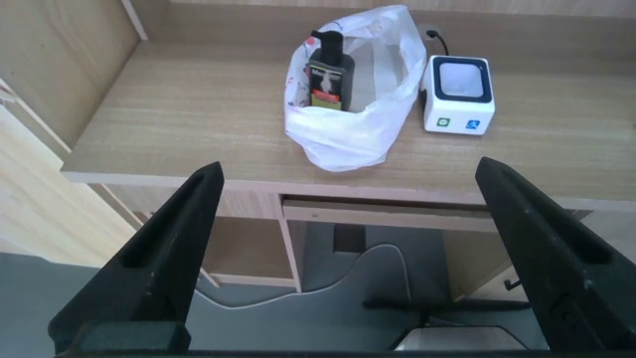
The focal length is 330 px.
Input: From the camera's point of view, is the bag @ [342, 139] more than 21 cm away? (Y/N)
Output: Y
Input: Tell me the distance between the camera and the spot at [391, 266].
Output: I'd say 114.0 cm.
Input: how far past the spot at [162, 73] is the spot at [245, 225], depth-wise
Output: by 47.6 cm
